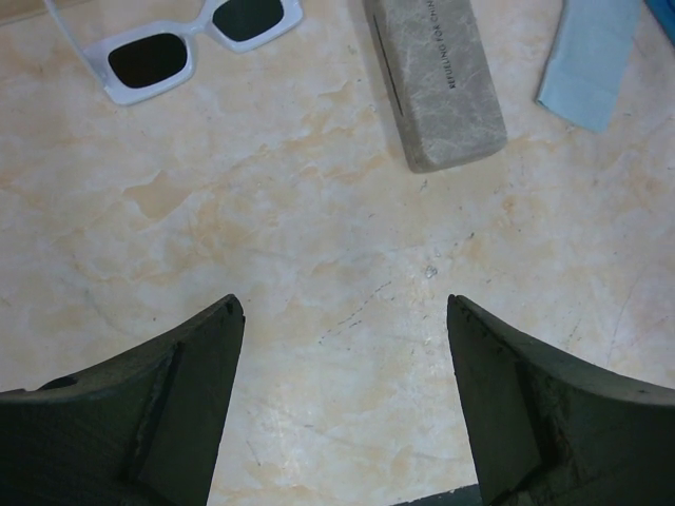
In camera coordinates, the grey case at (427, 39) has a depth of 281 mm.
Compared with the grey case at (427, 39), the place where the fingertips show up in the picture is lower.
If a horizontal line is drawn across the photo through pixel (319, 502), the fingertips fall above it.
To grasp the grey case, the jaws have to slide right.
